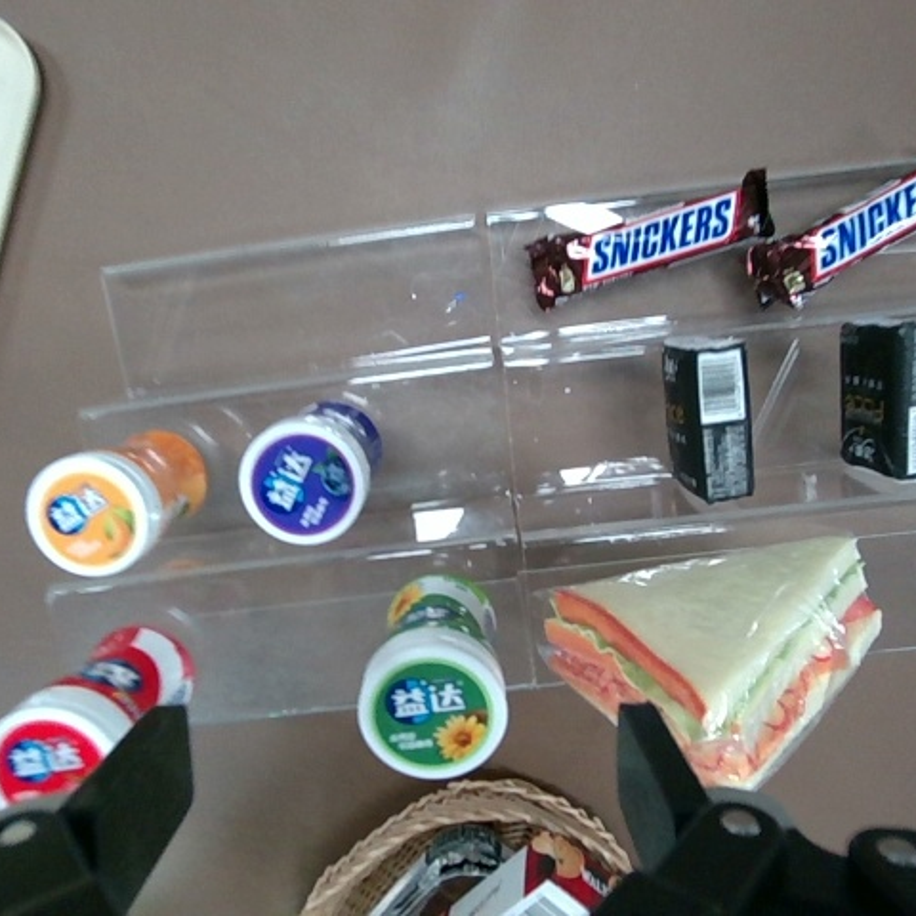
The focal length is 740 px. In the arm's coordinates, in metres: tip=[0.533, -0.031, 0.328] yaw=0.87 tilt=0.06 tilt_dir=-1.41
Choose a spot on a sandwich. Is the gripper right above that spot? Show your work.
Sandwich: at (739, 640)
Where the gripper would land: (464, 451)
Offset right in the picture ≈ 0.108 m
Offset up in the picture ≈ -0.035 m
Picture right, in the arm's axes = (cos(yaw), sin(yaw)) = (cos(0.87), sin(0.87)) = (0.645, 0.764)
Picture up, in the arm's axes = (-sin(yaw), cos(yaw)) = (-0.764, 0.645)
Move = offset right * picture right + offset up * picture up = 0.108 * (0.645, 0.764) + (-0.035) * (-0.764, 0.645) = (0.096, 0.060) m
Goal = tip + move = (0.533, -0.031) + (0.096, 0.060) = (0.629, 0.029) m
Length of the move = sqrt(0.096^2 + 0.060^2) = 0.113 m
Lined up (within 0.02 m)? 0.113 >= 0.02, so no
